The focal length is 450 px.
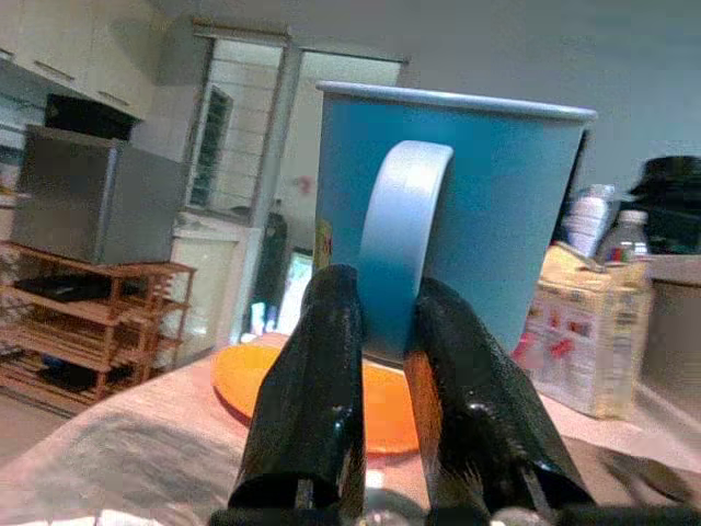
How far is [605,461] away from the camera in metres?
0.43

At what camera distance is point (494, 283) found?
12.4 cm

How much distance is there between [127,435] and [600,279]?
0.56 meters

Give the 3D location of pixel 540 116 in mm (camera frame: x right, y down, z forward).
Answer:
(45, -33, 105)

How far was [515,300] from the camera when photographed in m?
0.13

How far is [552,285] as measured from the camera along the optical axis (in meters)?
0.62

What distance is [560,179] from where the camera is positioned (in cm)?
11.5

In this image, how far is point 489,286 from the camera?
0.406 feet

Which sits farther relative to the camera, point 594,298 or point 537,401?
point 594,298

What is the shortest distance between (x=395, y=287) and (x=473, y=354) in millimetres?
22

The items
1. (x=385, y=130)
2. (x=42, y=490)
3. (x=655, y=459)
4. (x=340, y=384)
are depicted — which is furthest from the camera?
(x=655, y=459)

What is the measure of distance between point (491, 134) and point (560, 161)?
2.2 centimetres

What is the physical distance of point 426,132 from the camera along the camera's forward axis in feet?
0.34

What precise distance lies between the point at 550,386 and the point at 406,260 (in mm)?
618

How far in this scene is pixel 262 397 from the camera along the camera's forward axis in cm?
6.5

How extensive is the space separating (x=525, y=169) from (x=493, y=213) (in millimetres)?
13

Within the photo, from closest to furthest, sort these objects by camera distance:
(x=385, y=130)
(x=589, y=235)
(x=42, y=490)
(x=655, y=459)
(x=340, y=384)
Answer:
(x=340, y=384) → (x=385, y=130) → (x=42, y=490) → (x=655, y=459) → (x=589, y=235)

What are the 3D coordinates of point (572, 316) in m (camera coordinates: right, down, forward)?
(0.293, 0.078, 0.590)

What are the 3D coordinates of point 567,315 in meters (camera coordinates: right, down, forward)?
(0.290, 0.078, 0.595)

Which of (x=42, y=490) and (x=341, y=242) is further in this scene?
(x=42, y=490)

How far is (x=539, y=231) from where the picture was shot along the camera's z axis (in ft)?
0.40

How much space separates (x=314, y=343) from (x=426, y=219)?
3.3cm

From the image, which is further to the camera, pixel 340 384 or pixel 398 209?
pixel 398 209
